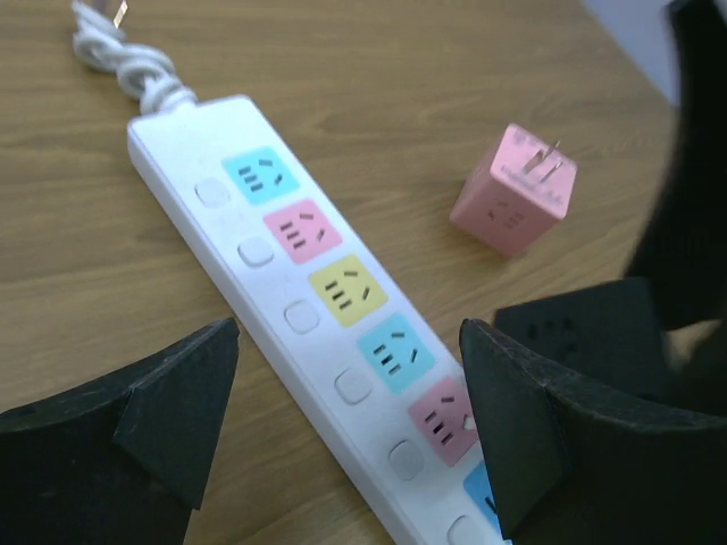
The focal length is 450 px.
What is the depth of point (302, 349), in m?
0.21
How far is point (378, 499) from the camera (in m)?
0.20
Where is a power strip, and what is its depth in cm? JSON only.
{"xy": [372, 377], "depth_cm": 21.7}
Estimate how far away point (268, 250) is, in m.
0.23
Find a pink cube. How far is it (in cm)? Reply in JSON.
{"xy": [516, 193], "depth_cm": 28.8}
